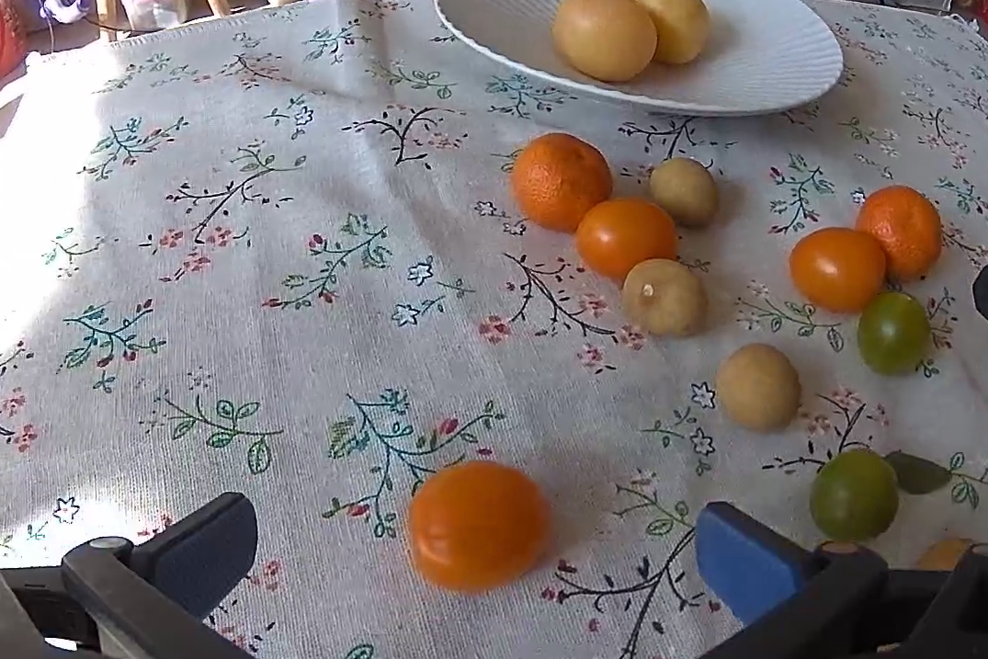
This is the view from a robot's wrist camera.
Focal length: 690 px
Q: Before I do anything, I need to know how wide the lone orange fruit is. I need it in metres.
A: About 0.035 metres.
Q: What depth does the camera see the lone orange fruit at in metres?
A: That's 0.153 metres.
